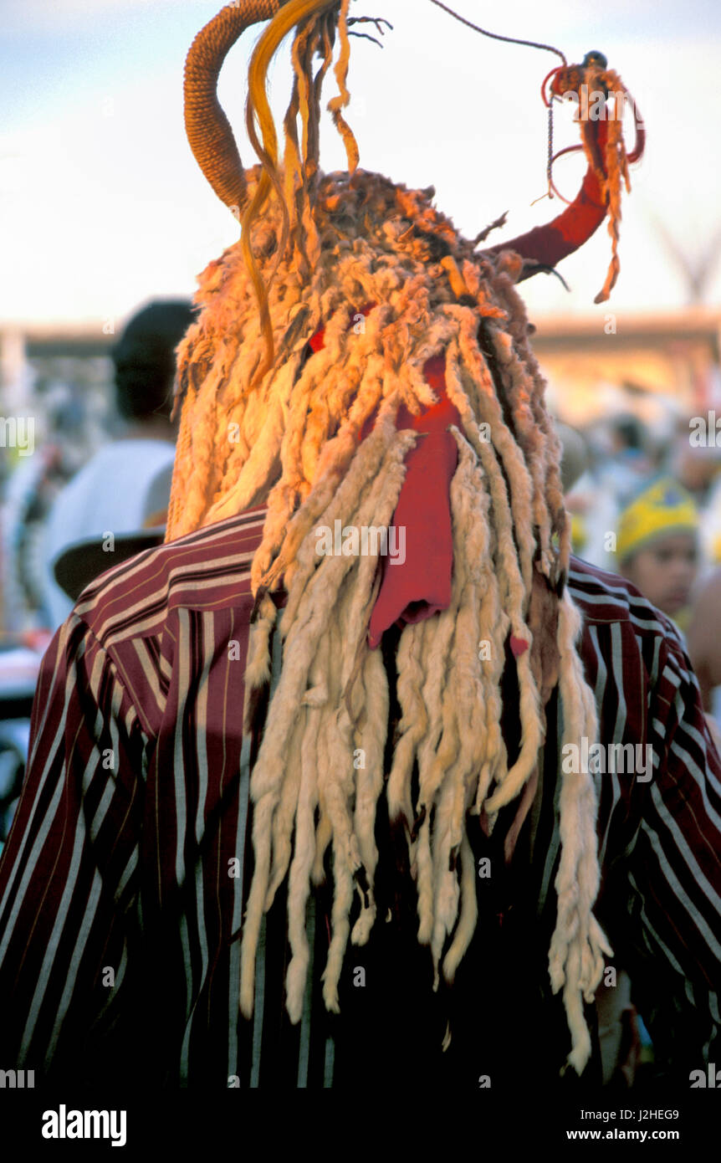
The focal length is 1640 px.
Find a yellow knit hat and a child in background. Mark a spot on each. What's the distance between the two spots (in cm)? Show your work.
Yellow knit hat: at (655, 516), depth ≈ 360.8 cm
Child in background: at (661, 546), depth ≈ 355.4 cm
Difference across the image ≈ 6.8 cm
Depth difference = 360.8 - 355.4 = 5.4 cm
Distance = sqrt(difference across the image^2 + depth difference^2) = sqrt(6.8^2 + 5.4^2) = 8.7 cm
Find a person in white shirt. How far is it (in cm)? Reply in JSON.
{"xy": [130, 456], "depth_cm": 312.6}
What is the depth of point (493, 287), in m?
1.899
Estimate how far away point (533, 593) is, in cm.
182.2
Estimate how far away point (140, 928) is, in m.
1.814
